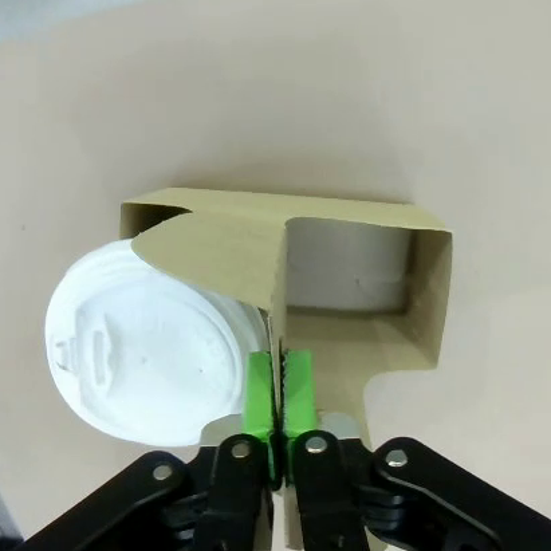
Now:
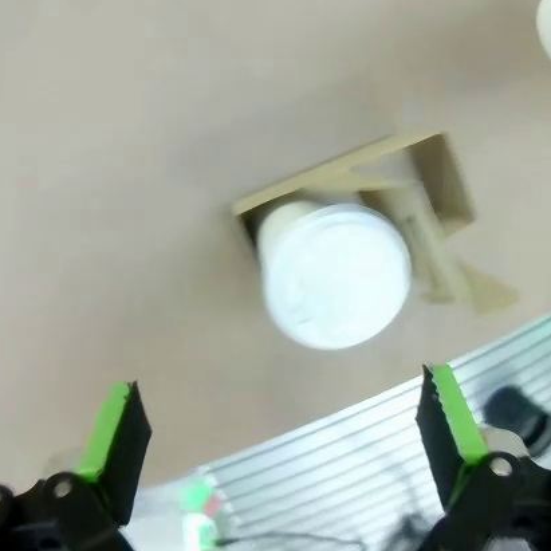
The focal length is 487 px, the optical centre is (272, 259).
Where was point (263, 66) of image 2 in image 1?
out of view
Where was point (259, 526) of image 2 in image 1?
out of view
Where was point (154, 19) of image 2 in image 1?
[502, 207]
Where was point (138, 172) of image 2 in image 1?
[425, 377]
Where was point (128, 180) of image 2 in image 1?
[411, 382]
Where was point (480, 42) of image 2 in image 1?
out of view
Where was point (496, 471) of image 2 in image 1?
on the gripper
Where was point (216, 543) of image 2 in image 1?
out of view
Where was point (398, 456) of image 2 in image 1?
out of view
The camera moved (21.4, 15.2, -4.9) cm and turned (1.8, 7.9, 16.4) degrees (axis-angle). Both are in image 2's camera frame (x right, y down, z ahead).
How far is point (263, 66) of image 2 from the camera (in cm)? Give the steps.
Match in image 1: out of view, so can't triangulate
Estimated depth: about 42.1 cm
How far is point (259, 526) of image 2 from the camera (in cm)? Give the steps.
Match in image 1: out of view, so can't triangulate
Estimated depth: about 67.7 cm
